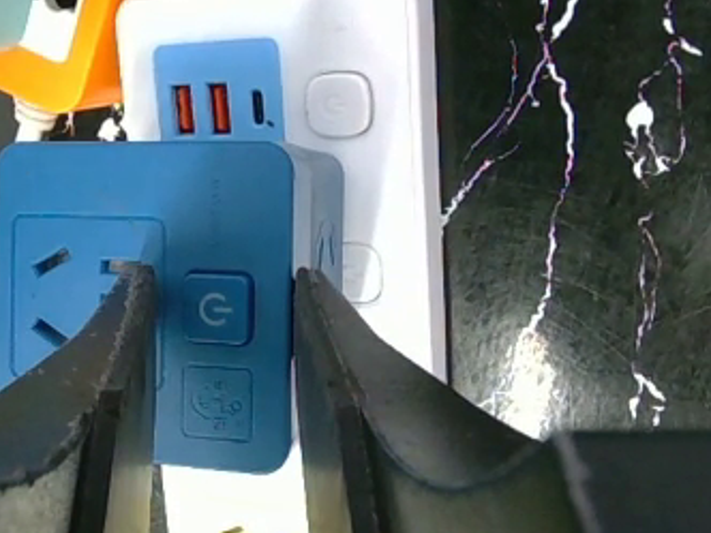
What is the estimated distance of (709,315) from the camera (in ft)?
0.729

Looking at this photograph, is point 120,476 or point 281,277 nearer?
point 120,476

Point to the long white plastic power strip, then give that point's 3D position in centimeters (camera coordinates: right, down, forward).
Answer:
[392,215], at (0.8, -1.2, 20.3)

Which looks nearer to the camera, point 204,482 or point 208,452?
point 208,452

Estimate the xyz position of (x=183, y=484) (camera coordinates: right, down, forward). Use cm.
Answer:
(-4.9, 6.2, 24.0)

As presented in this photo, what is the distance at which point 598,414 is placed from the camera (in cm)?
23.7

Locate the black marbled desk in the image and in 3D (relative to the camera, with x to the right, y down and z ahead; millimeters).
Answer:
(660, 86), at (73, -44, 209)

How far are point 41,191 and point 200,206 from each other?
31 millimetres

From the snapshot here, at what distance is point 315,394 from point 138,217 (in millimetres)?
60

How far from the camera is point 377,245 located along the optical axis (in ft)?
0.674

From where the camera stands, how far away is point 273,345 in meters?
0.148

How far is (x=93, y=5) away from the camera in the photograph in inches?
8.05

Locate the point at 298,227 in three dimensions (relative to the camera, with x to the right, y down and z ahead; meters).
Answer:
(-0.010, -0.007, 0.149)

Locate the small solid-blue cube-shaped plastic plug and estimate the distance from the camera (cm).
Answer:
[61, 225], 14.9 cm

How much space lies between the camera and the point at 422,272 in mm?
206

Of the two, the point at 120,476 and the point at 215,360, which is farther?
the point at 215,360

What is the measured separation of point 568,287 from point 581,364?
2.1 centimetres

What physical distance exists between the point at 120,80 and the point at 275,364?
4.49 inches

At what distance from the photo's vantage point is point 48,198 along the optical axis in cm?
14.9

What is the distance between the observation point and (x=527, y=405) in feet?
0.789
